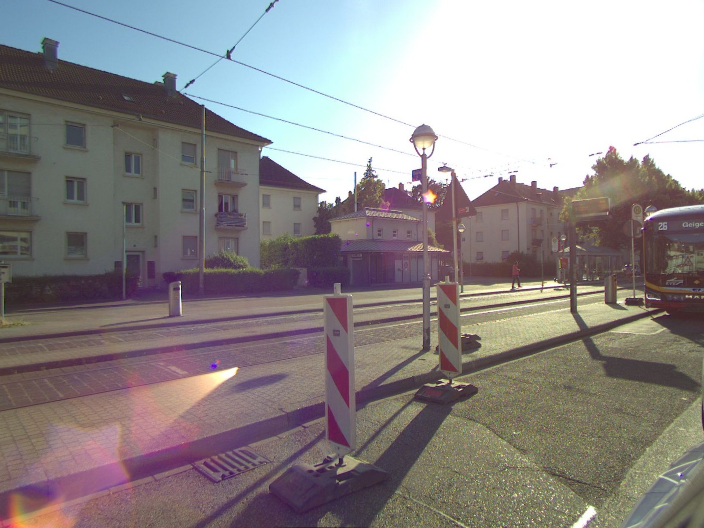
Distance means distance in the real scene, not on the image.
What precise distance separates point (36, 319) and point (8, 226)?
10.8 m

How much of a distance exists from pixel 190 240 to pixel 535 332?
76.3ft

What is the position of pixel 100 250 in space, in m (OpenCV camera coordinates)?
(-14.03, -0.71, 23.48)

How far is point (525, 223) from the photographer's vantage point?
62.2m

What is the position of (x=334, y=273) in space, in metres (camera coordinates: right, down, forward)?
(-1.28, 0.66, 30.15)

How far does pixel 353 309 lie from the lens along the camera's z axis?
15.8m

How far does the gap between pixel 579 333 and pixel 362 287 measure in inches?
844

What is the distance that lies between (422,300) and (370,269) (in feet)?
44.2

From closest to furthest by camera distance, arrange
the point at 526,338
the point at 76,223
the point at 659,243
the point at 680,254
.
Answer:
the point at 526,338 → the point at 659,243 → the point at 680,254 → the point at 76,223

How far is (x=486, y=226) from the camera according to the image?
6615 centimetres

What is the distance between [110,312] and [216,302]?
4.50 meters

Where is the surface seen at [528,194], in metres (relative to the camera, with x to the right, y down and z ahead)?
(25.02, -9.53, 64.04)

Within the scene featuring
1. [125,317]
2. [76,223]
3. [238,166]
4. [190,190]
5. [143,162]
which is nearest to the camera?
[125,317]

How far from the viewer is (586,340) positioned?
9.03m

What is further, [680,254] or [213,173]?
[213,173]

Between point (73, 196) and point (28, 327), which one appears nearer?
point (28, 327)

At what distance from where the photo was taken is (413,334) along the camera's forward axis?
9864 mm

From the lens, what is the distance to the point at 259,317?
1355 centimetres

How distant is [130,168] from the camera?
25.4 meters

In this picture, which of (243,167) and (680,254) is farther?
(243,167)

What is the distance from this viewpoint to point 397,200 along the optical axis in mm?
75307

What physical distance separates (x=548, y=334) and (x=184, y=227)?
23.4 metres

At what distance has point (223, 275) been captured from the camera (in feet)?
78.4
